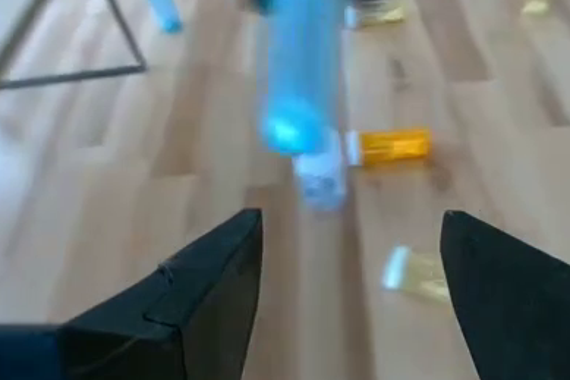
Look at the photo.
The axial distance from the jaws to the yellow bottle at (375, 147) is 0.251 meters.
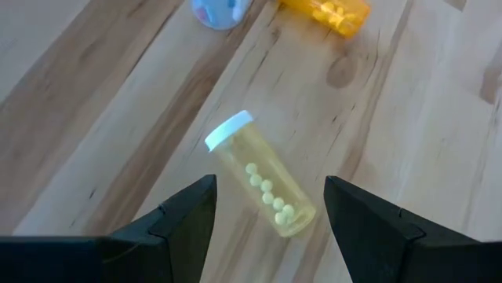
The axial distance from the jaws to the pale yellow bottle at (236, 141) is 0.027 meters.
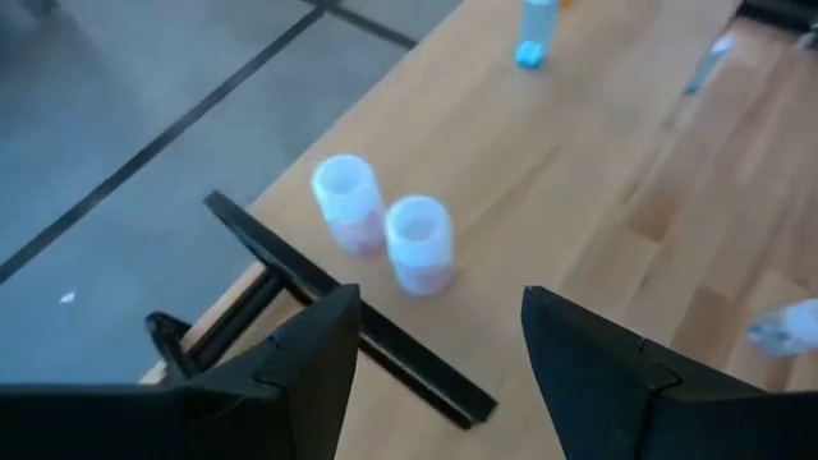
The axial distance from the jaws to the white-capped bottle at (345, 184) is 0.117 meters.
